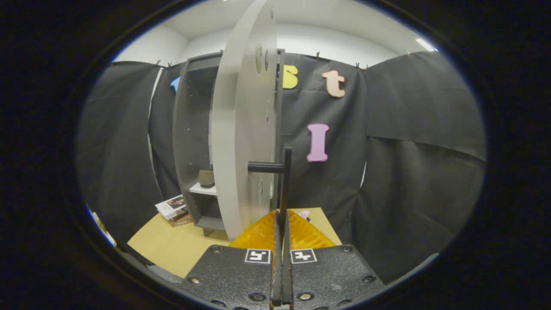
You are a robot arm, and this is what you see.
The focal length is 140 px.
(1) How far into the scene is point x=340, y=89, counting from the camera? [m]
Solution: 0.900 meters
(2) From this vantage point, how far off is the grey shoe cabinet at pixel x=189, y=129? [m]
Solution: 0.480 meters
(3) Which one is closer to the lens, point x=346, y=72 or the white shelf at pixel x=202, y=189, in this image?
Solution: the white shelf at pixel x=202, y=189
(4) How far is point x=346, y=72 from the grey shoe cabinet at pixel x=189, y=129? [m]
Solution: 1.239 meters
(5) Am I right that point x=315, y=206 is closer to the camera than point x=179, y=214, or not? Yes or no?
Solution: no
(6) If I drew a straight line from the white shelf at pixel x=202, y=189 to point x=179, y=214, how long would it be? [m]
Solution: 0.356 meters
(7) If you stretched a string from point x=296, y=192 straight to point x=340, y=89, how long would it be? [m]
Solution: 1.018 meters
